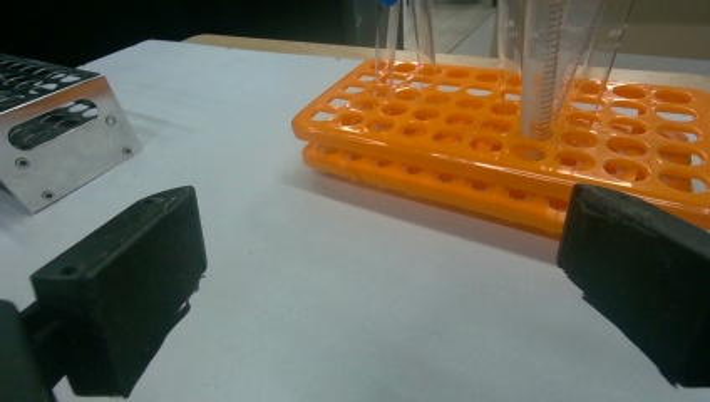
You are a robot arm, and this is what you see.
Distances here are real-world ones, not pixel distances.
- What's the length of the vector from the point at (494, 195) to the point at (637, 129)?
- 3.5 in
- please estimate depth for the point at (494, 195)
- 8.2 in
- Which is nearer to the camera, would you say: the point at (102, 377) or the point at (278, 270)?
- the point at (102, 377)
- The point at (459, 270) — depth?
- 7.9 in
